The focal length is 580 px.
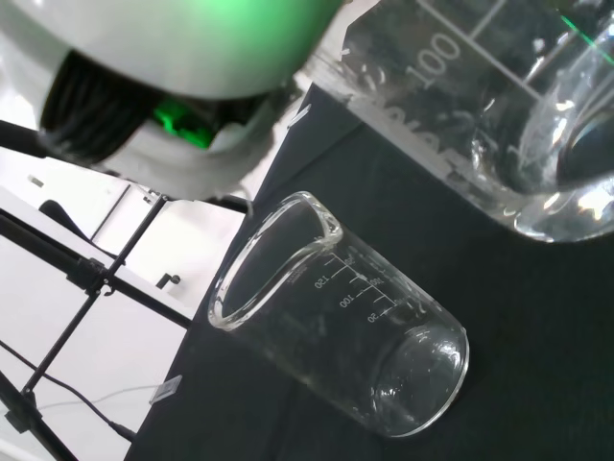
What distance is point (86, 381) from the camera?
147.7 centimetres

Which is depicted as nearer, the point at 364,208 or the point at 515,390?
the point at 515,390

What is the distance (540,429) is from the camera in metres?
0.207

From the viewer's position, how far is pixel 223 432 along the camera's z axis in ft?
1.287

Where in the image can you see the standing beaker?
[336, 355]

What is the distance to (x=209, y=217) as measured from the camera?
3.825 m

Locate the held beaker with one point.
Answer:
[499, 124]

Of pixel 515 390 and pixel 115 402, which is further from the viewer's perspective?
pixel 115 402

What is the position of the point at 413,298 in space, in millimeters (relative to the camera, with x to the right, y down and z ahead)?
(44, 29, 251)

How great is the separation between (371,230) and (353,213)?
4.4cm

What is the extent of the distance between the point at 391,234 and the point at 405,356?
0.139 meters

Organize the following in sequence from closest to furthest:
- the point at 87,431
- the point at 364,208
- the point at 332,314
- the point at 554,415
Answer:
1. the point at 554,415
2. the point at 332,314
3. the point at 364,208
4. the point at 87,431

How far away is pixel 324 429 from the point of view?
305 mm

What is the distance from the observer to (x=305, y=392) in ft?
1.119

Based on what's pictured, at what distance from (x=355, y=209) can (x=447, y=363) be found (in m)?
0.211

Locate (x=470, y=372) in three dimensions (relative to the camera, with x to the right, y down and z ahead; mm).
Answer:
(68, 60, 249)

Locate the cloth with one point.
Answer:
(537,336)

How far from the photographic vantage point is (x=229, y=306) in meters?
0.250

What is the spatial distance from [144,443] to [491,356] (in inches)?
13.71

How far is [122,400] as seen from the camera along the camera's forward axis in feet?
4.955
